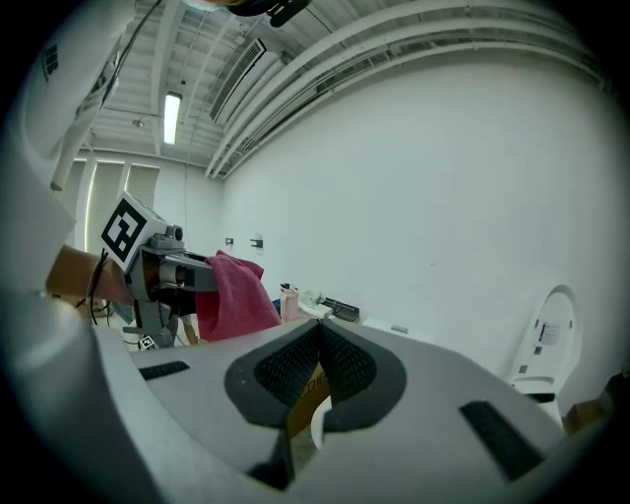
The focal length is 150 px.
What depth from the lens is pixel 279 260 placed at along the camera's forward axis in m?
1.541

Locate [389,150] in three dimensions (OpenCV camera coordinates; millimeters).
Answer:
(480, -643, 825)

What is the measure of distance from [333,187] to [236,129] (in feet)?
5.636

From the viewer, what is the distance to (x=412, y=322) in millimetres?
708

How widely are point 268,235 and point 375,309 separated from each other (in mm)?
1365

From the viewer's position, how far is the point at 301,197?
134.4cm

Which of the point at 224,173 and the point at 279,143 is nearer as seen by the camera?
the point at 279,143

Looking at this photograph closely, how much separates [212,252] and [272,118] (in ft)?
9.970

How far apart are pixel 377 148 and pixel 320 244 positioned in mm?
832

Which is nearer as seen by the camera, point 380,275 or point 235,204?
point 380,275

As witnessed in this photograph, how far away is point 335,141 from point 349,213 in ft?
2.222

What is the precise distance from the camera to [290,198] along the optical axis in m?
1.442

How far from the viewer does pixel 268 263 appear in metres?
1.680

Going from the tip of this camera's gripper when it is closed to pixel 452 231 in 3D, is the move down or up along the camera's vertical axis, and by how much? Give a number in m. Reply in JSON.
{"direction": "up", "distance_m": 0.131}

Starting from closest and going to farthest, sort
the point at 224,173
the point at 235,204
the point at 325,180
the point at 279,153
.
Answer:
the point at 325,180 < the point at 279,153 < the point at 235,204 < the point at 224,173

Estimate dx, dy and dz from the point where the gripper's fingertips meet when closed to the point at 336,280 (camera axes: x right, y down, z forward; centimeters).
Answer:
(14.8, 19.3, 96.8)

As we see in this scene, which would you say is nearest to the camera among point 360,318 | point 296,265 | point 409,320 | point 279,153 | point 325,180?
point 409,320

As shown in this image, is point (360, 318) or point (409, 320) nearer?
point (409, 320)

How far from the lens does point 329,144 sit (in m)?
1.149

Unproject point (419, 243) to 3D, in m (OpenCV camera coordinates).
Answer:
(0.567, -0.017, 0.722)

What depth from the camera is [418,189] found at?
2.376ft

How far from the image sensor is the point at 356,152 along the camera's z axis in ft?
3.214

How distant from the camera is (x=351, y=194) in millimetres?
1009

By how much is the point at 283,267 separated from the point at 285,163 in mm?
1151

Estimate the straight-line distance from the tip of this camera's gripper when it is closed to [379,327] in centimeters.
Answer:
76.5

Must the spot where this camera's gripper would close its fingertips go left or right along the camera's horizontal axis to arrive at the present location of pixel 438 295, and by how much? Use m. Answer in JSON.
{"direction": "right", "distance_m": 0.651}

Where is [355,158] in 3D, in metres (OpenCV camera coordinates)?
(0.287, -0.651, 0.986)
